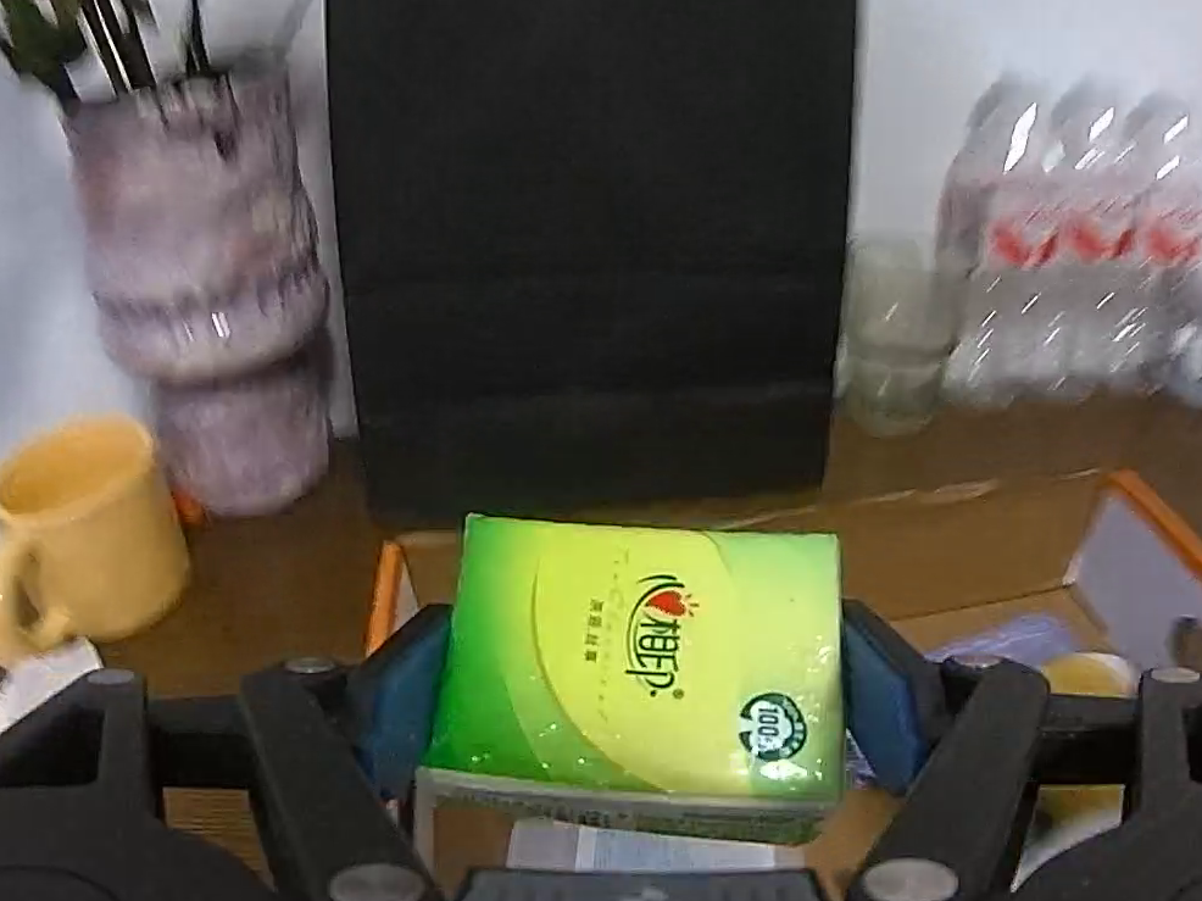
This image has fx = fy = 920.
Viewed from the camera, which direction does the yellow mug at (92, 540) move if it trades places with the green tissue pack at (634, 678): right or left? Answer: right
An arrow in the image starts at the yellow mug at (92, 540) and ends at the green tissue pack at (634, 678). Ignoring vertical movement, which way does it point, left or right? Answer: right
